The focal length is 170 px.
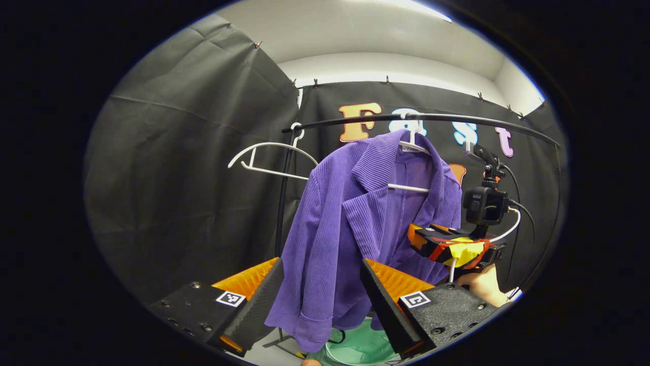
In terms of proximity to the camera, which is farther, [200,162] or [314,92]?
[314,92]

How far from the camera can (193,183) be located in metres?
0.41

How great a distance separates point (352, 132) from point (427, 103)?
50.8 cm

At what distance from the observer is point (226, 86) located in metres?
0.45

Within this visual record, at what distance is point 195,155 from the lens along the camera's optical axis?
1.336ft

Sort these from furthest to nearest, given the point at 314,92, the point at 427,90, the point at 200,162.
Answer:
the point at 314,92, the point at 427,90, the point at 200,162

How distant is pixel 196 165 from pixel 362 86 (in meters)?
1.03

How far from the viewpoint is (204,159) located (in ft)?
1.45

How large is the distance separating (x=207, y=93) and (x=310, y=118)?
68.3cm

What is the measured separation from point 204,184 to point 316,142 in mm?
693

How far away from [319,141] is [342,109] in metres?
0.27

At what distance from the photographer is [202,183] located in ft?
1.47

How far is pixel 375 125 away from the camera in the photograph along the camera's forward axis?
0.82 m

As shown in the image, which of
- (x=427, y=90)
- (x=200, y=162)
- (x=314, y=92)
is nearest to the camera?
(x=200, y=162)

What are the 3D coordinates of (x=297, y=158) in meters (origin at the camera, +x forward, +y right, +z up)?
(0.951, -0.159, 0.177)

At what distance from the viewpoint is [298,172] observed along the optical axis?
96.1 centimetres

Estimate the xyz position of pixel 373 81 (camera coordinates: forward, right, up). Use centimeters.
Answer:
(81.4, 32.1, 75.7)

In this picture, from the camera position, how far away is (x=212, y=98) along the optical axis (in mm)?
409

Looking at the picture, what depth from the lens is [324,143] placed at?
0.94 m

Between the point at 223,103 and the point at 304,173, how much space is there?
634mm

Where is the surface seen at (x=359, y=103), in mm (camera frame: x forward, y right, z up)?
(857, 215, 557)
